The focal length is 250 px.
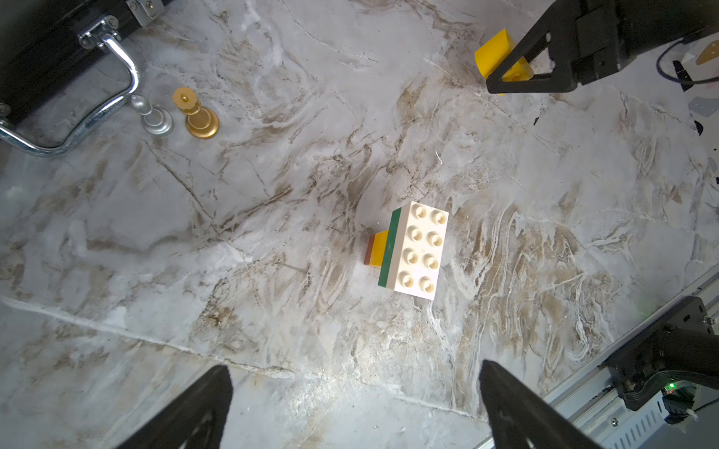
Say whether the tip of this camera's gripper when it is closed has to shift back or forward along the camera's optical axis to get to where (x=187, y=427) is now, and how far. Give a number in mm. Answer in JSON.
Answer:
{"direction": "back", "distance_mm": 24}

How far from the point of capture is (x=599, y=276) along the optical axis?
352 mm

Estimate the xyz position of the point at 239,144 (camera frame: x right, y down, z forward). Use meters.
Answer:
(-0.117, -0.085, 0.257)

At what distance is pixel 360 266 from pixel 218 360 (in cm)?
16.0

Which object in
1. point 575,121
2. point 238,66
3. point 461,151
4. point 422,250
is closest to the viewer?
point 422,250

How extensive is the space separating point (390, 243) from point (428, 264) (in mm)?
37

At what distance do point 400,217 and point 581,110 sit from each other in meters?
0.375

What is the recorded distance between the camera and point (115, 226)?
227 millimetres

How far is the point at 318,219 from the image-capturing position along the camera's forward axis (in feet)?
0.883

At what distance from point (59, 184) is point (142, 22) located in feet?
0.509

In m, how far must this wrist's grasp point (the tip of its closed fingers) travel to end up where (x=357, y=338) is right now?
0.181

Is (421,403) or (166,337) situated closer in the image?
(166,337)

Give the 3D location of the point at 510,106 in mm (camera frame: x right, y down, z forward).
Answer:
(210, -161, 341)

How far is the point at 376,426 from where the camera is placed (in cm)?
26.5

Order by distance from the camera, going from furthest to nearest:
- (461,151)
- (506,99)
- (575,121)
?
(575,121) → (506,99) → (461,151)

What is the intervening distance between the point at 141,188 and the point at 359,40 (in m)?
0.275

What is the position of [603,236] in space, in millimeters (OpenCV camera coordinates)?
(355, 4, 360)

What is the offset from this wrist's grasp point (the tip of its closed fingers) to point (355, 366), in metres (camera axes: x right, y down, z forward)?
(0.000, 0.081, 0.170)

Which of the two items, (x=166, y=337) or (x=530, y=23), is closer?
(x=166, y=337)

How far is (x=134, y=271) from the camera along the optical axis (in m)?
0.227

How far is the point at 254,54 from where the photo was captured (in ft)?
0.879

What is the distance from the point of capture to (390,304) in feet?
0.917

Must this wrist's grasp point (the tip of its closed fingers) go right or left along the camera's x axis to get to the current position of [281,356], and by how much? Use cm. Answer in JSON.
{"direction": "left", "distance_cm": 7.3}

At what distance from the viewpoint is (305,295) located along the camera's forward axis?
26.0 cm

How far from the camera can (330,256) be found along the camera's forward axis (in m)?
0.269

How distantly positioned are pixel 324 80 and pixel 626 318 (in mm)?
508

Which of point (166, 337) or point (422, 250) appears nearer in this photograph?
point (422, 250)
